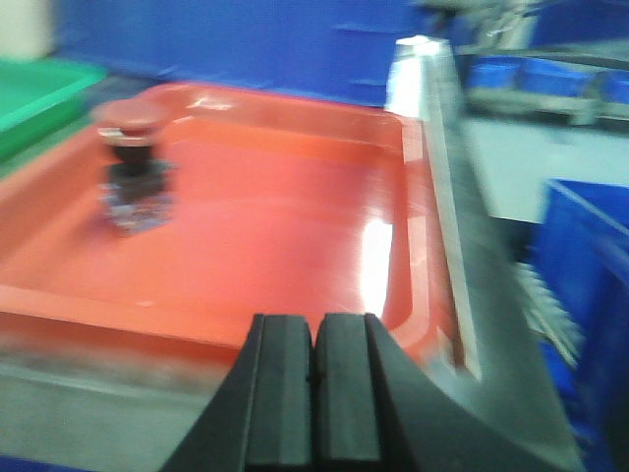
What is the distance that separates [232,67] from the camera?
56.2cm

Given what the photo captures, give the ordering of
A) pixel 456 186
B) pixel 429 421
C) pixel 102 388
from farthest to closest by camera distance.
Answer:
1. pixel 456 186
2. pixel 102 388
3. pixel 429 421

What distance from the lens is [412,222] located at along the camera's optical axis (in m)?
0.310

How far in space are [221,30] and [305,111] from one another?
160 mm

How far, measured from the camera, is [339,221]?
35.8 cm

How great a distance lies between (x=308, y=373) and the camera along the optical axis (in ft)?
0.290

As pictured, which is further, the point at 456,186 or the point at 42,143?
the point at 42,143

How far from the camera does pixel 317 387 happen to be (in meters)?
0.086

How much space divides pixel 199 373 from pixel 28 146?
30.2cm

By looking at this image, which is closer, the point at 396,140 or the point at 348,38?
the point at 396,140

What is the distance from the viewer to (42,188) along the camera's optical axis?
0.309 m

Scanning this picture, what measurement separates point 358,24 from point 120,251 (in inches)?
14.03

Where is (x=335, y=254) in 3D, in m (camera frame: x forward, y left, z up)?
(0.324, -0.014, -0.022)

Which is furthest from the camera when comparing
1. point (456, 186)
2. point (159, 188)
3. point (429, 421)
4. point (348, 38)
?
point (348, 38)

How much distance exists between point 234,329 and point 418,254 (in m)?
0.122

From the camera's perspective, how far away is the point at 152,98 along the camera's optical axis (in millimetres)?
461

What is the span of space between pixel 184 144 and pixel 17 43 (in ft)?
1.031

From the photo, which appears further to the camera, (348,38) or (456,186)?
(348,38)

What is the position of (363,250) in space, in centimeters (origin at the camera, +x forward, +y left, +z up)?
(33.1, -3.3, -2.0)

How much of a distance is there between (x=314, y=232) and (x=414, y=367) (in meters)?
0.255

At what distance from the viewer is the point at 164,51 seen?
565 mm

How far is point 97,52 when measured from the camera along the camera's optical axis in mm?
576

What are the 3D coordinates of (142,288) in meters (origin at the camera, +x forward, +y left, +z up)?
(0.275, 0.097, -0.038)
